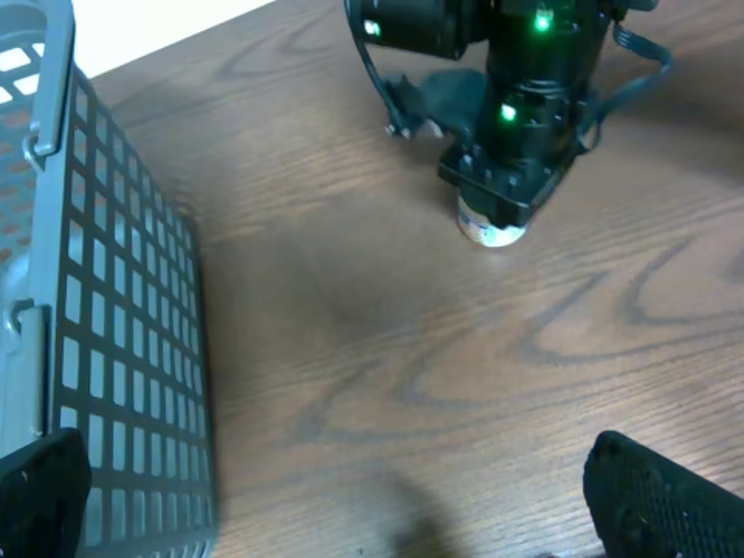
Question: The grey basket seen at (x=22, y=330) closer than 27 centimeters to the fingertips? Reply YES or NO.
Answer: YES.

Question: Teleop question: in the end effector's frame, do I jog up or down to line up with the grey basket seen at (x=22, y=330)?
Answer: Down.

